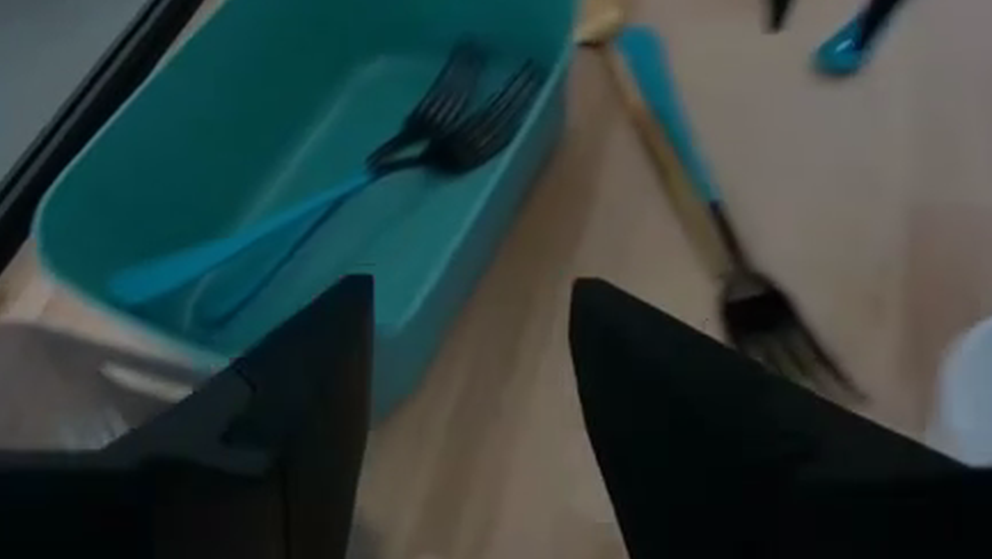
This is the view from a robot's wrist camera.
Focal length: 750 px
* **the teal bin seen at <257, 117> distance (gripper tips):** 255 mm
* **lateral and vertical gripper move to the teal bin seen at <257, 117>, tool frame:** 85 mm left, 30 mm down
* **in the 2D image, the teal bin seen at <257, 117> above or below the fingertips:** above
